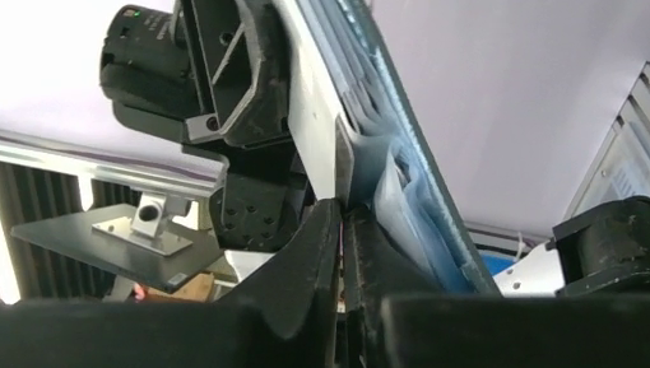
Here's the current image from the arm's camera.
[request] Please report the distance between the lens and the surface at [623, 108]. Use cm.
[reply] Maybe 63.3 cm.
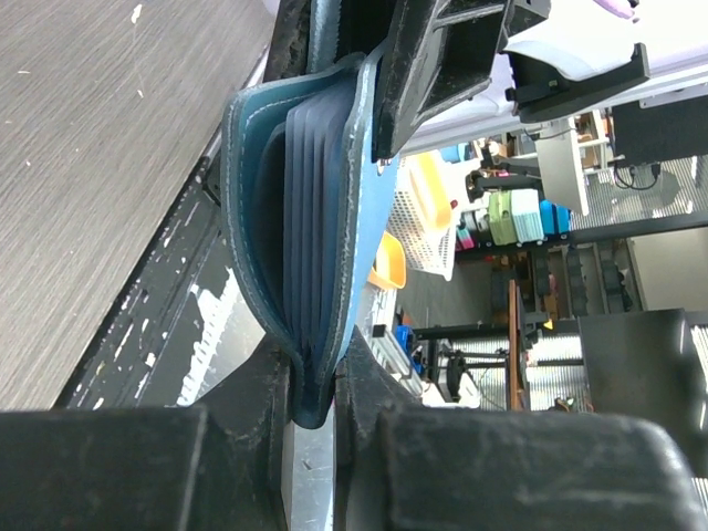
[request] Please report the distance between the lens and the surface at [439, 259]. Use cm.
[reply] Maybe 116.4 cm.
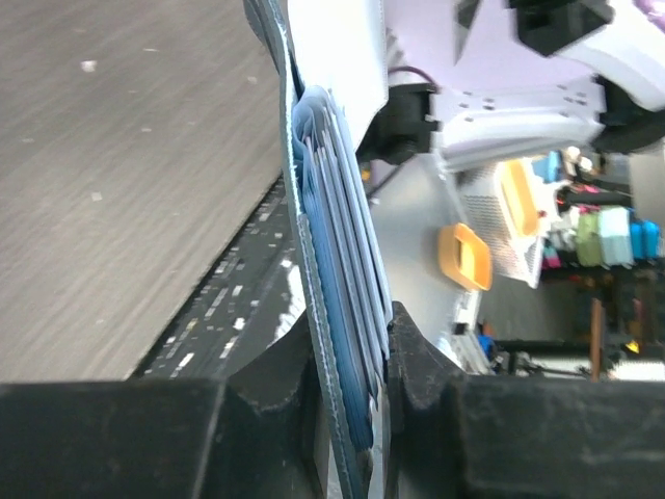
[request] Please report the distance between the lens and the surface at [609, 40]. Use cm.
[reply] Maybe 35.2 cm.
